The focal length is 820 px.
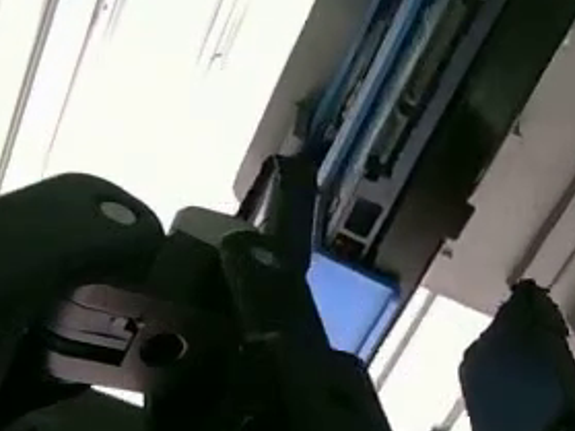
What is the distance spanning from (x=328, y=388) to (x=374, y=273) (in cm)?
8.4

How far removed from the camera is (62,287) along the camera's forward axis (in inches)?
3.66

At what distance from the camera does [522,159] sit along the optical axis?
1.026 ft

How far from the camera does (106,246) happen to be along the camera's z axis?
0.324 feet

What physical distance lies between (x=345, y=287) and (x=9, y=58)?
0.202 metres

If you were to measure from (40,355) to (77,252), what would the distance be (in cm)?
1.4

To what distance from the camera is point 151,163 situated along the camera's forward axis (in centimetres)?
33.2

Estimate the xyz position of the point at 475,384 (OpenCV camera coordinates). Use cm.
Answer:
(3.4, 3.1, 14.5)

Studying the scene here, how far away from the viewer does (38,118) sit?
328mm

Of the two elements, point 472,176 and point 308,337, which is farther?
point 472,176

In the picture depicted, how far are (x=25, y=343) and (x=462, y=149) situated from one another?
0.095m

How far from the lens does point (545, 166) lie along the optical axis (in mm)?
314

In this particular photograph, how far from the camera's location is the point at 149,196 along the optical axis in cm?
33.8

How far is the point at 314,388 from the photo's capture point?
86 mm

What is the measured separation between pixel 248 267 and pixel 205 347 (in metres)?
0.013

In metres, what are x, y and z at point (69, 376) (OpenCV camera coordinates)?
(-0.026, 0.020, 0.100)

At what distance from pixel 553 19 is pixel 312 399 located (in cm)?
9.7

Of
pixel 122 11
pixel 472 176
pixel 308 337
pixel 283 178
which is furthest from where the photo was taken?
pixel 122 11

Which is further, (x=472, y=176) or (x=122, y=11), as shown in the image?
(x=122, y=11)

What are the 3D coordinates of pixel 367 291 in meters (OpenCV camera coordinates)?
(0.017, 0.016, 0.169)

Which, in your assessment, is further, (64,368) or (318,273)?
(318,273)

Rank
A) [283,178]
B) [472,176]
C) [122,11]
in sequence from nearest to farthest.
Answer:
[283,178], [472,176], [122,11]

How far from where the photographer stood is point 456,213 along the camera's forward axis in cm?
16.5
